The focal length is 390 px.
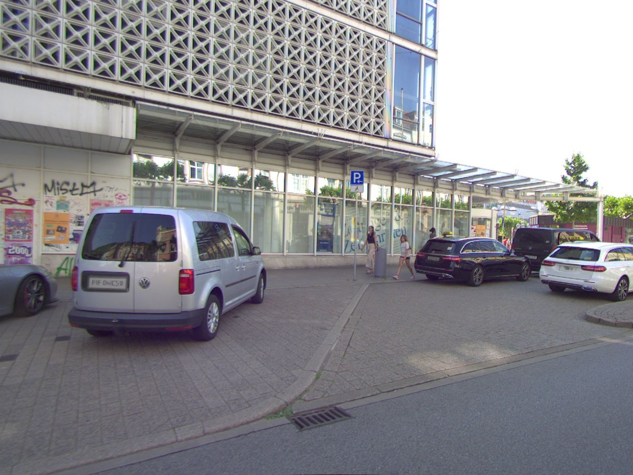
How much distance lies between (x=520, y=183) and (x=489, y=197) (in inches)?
84.8

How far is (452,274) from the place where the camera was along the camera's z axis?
1152 centimetres

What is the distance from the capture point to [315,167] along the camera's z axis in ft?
50.1

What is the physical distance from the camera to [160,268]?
193 inches

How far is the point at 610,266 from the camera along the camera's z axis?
31.8ft

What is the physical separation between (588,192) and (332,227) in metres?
18.6

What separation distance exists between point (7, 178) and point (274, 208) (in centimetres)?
822

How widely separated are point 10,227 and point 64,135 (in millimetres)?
2754

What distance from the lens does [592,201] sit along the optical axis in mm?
23901

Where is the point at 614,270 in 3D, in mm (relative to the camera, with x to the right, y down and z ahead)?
(7786, 815, 9736)

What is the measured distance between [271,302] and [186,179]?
6.74 m

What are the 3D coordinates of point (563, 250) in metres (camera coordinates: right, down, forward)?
(6.68, 0.35, 10.19)

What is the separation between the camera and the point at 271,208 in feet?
51.9

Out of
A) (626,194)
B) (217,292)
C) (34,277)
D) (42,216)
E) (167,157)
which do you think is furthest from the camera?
(626,194)

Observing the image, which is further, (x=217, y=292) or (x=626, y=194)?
(x=626, y=194)

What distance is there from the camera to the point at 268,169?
14792 millimetres

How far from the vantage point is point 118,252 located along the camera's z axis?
16.7 ft

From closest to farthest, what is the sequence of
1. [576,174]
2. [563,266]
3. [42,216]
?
[563,266], [42,216], [576,174]

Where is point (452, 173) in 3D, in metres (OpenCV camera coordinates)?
(6.26, -2.86, 17.69)

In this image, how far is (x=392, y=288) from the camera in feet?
33.8

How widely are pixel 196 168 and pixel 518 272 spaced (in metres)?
12.4

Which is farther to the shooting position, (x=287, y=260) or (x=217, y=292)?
(x=287, y=260)

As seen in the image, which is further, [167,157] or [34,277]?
[167,157]
